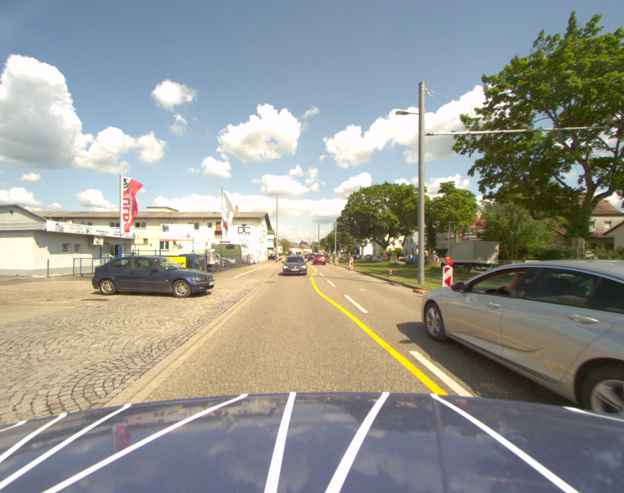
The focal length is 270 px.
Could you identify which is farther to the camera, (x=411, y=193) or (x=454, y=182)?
(x=411, y=193)

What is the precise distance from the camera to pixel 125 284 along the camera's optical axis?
8.86 meters

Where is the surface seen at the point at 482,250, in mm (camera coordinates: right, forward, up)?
(14450, 24606, -420)

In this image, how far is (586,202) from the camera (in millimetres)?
16212

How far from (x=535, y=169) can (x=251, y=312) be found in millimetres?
20341

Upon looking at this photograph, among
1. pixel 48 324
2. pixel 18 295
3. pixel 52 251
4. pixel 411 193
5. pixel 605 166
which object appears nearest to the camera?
pixel 48 324

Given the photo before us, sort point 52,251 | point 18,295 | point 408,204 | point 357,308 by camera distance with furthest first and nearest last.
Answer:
point 408,204 > point 52,251 > point 18,295 > point 357,308

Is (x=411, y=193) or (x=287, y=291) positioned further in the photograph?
(x=411, y=193)

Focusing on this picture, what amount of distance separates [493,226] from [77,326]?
3618cm

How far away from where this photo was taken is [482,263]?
2457 centimetres

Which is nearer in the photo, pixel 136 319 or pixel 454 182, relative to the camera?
pixel 136 319

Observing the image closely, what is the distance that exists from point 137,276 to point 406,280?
14552 millimetres

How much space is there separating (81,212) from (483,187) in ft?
190

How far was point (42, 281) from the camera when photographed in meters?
14.1

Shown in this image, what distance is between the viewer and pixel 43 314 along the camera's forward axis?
22.2 feet

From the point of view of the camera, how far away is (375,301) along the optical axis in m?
9.66

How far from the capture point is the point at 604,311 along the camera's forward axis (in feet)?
8.09

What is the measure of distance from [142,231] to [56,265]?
2868 cm

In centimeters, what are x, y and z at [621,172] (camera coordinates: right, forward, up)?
(1485, 1451, 356)

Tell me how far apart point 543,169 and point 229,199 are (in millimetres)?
22390

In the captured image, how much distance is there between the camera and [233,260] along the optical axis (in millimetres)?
25420

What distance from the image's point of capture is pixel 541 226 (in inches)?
1205

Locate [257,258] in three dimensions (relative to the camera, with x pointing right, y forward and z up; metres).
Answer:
(-8.13, 39.95, -1.78)
